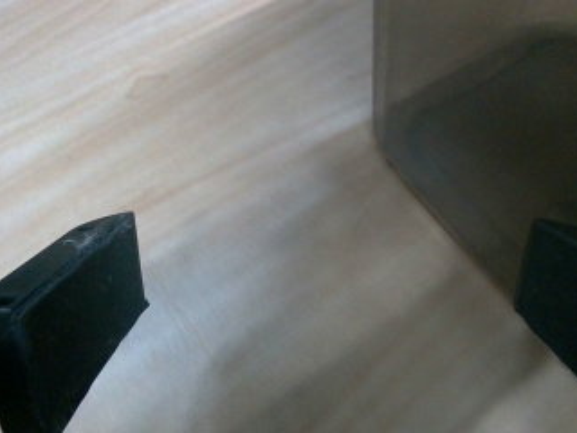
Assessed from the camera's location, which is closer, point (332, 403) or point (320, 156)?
point (332, 403)

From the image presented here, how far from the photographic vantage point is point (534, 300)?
0.08 meters

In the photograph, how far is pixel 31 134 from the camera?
17.6 centimetres

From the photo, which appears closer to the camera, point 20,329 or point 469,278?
point 20,329

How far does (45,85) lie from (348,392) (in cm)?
19.3

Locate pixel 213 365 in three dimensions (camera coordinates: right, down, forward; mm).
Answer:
(-24, 49, 128)

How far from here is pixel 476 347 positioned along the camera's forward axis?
4.98 inches

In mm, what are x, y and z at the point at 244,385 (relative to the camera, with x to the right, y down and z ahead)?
(-14, 54, 125)

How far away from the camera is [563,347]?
75 millimetres

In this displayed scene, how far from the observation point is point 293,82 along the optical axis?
183mm

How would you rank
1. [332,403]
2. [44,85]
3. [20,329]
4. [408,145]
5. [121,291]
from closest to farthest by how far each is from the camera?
[20,329], [121,291], [332,403], [408,145], [44,85]

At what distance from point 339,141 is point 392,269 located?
5.9 cm

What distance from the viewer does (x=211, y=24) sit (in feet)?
0.67

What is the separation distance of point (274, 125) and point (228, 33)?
0.07 m

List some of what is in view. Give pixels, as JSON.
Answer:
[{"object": "container wall", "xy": [541, 116]}]

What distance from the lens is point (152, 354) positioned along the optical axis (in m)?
0.13

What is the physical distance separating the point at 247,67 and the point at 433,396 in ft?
0.52

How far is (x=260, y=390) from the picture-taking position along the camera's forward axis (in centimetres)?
12.4
